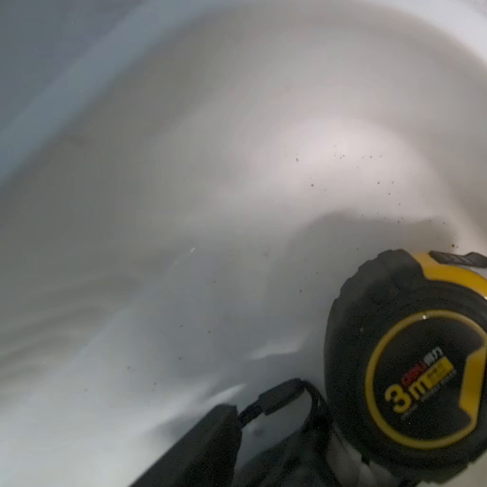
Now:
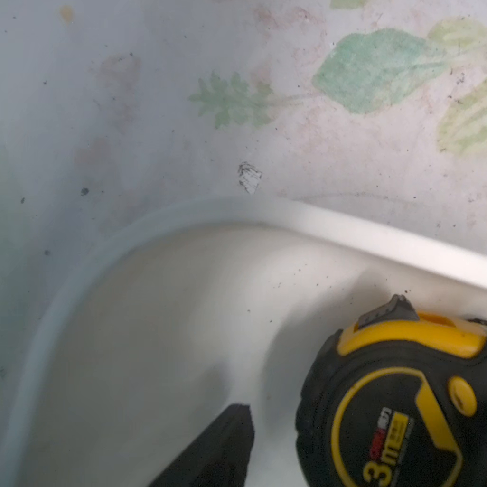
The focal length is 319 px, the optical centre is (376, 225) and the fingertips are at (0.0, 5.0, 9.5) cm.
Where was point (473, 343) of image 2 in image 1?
out of view
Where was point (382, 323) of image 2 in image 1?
[472, 273]
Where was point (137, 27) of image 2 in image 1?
out of view
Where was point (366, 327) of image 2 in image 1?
[453, 266]
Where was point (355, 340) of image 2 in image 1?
[441, 272]
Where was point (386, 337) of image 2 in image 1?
[475, 289]
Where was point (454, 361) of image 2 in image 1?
out of view
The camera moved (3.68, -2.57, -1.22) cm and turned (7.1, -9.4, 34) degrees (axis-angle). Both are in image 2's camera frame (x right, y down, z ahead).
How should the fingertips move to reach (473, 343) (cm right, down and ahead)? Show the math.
In image 1: out of view, so can't triangulate
Depth by eye ≈ 8.6 cm
Right of the camera ≈ 2.6 cm
Down from the camera ≈ 3.0 cm
From the fingertips = (right, down, depth) - fingertips = (2.6, 3.0, 8.6) - (0.0, 5.0, 9.5) = (2.6, -2.0, -0.9) cm
Between the fingers? no
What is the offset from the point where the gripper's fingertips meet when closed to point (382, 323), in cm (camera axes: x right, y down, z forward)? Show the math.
In image 1: (472, 273)
Lens distortion: small
Without the rotation = (472, 273) rotated by (-7.1, 9.4, -34) degrees = (555, 233)
Parallax in x = 555 - 382 = 173 px
Pixels from centre = 555 - 376 = 179 px
Depth = (focal length · move right - pixels from centre · move ahead) / parallax = (319 · 3.68 - 179 · (-1.22)) / 173 = (1173.92 - (-218.38)) / 173 = 1392.3 / 173 = 8.0 cm
Right of the camera ≈ 0.2 cm
Down from the camera ≈ 2.3 cm
From the fingertips = (right, down, depth) - fingertips = (0.2, 2.3, 8.0) - (0.0, 5.0, 9.5) = (0.2, -2.7, -1.5) cm
Between the fingers? no
